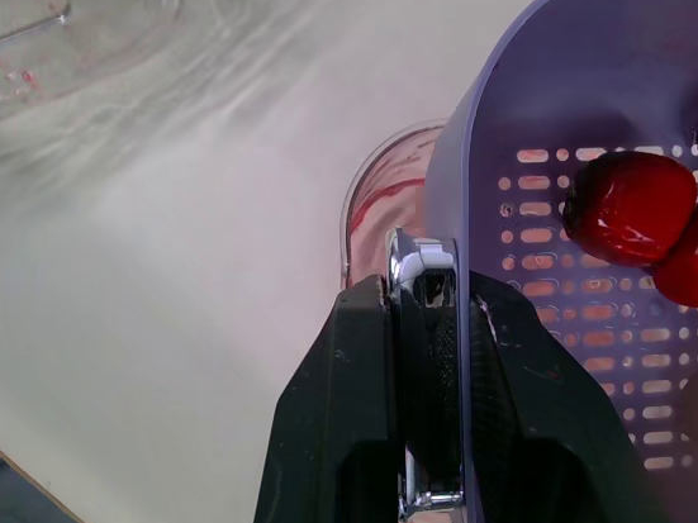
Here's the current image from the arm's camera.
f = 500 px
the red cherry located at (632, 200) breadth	2.9cm
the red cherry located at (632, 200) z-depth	12.2cm
